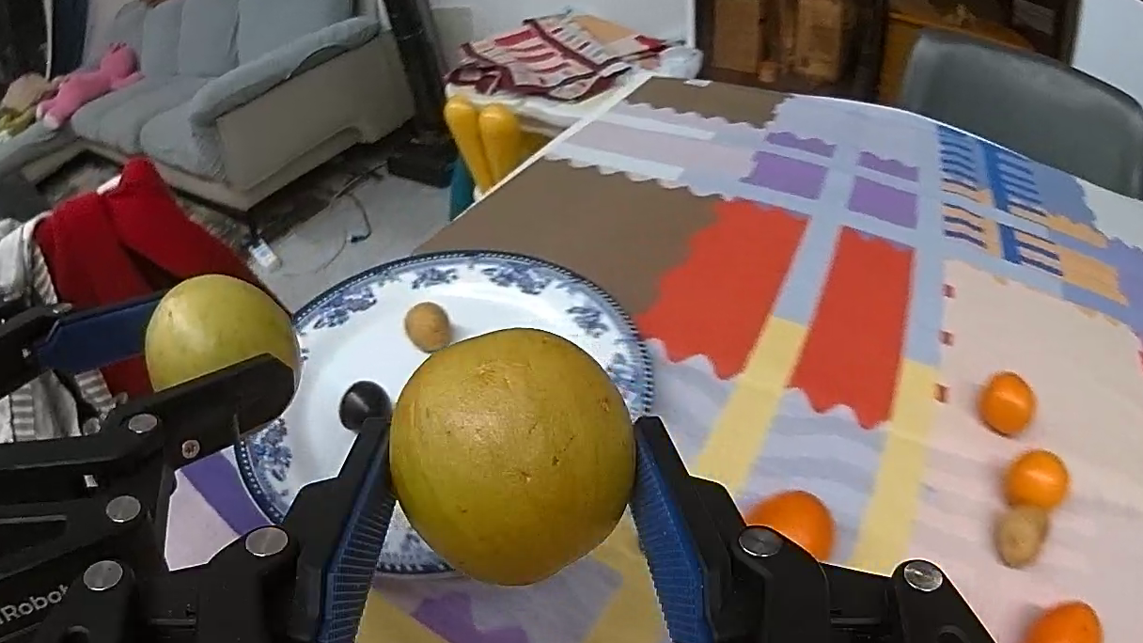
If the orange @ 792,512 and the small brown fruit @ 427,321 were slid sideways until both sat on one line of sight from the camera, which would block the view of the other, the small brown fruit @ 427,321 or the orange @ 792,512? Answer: the orange
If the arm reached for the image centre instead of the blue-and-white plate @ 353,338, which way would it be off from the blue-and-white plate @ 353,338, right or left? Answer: right
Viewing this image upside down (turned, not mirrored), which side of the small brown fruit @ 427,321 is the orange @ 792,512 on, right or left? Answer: left
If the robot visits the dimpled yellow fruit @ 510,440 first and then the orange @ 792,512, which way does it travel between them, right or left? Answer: right
